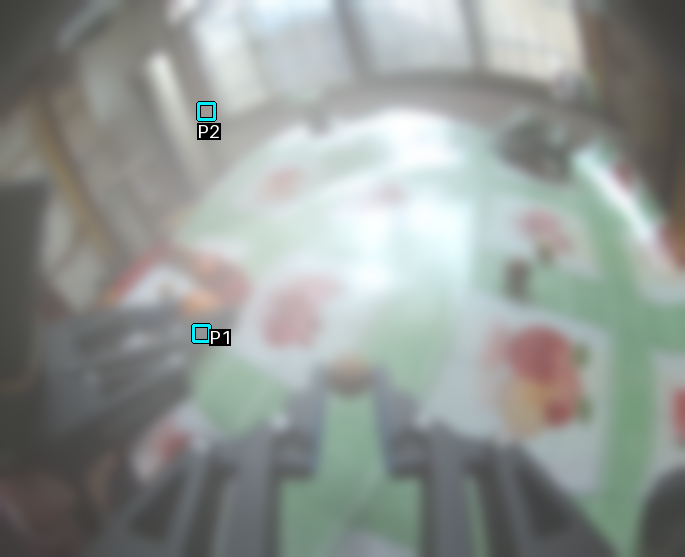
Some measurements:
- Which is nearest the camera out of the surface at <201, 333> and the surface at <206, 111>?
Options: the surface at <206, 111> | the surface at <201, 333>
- the surface at <201, 333>
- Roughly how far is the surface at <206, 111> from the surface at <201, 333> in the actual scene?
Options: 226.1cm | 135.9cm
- 226.1cm
